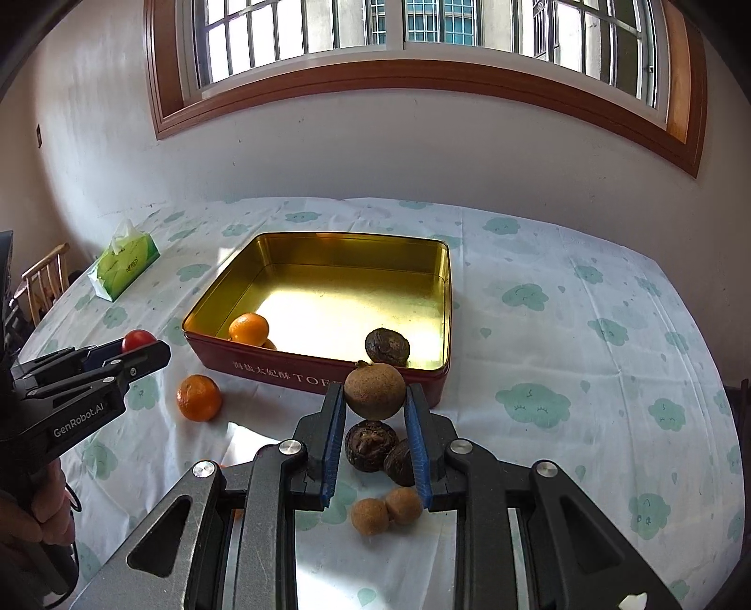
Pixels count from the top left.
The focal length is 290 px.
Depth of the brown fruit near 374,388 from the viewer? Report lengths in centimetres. It's about 11.0 centimetres away.
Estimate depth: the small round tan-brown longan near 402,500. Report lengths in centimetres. Close to 15.1 centimetres.
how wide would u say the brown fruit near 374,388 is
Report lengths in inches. Just about 1.0 inches.
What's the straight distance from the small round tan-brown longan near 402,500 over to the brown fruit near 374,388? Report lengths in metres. That's roughly 0.096 metres.
